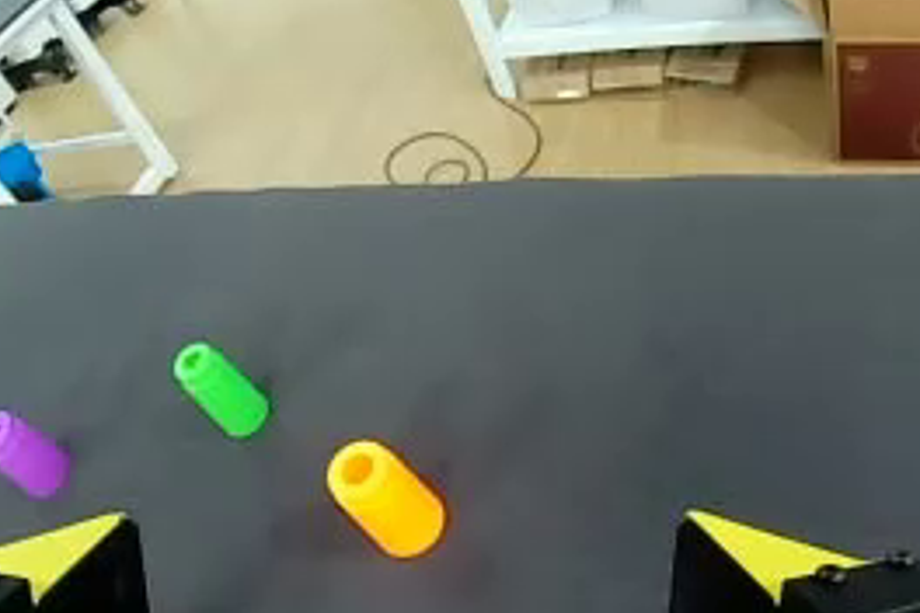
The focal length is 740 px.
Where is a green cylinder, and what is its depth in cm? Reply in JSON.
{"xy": [207, 370], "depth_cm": 36.8}
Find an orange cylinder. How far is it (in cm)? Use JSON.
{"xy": [392, 503], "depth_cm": 29.1}
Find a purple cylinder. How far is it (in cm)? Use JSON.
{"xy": [12, 447], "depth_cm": 39.0}
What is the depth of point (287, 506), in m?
0.350
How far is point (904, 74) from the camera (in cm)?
121.8
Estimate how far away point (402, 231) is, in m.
0.457
